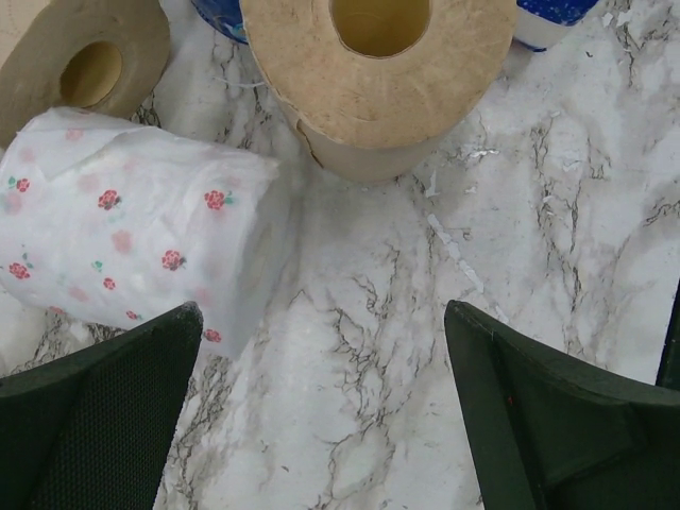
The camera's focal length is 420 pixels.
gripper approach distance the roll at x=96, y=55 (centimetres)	14.9
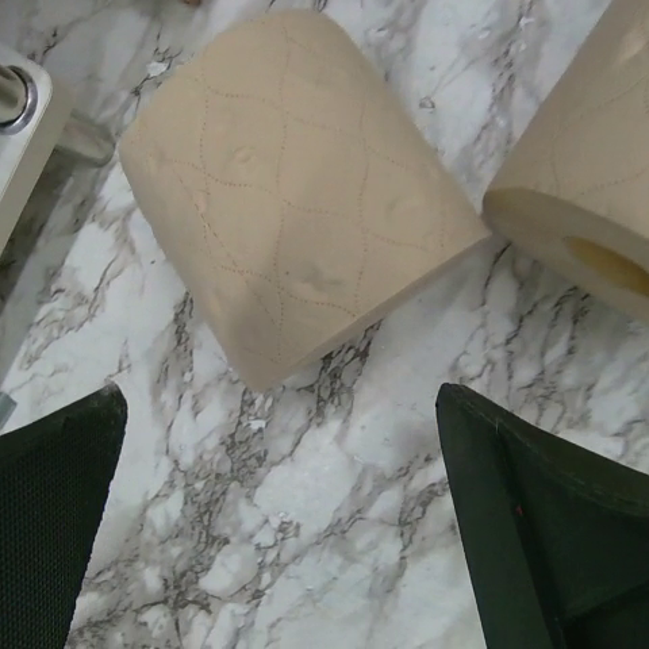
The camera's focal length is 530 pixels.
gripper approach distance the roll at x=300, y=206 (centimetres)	5.9
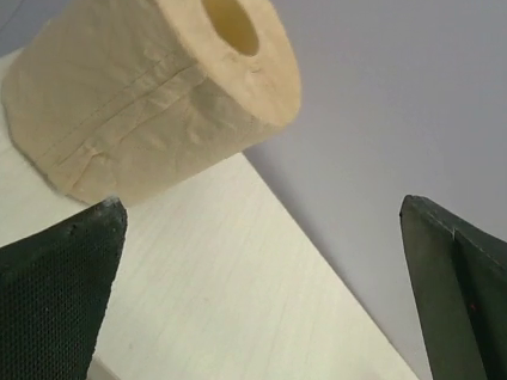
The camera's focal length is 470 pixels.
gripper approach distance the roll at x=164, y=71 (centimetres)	6.8
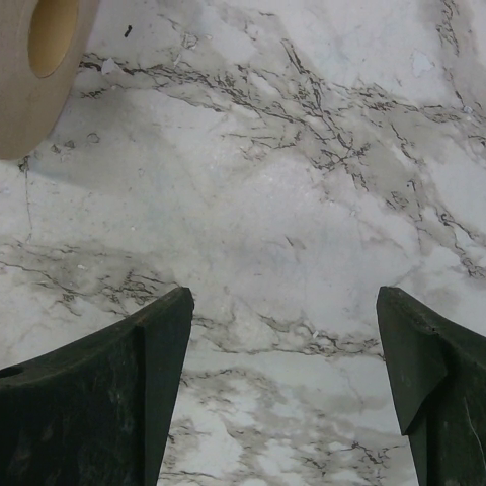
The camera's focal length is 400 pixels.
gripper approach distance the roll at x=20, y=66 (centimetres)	5.8
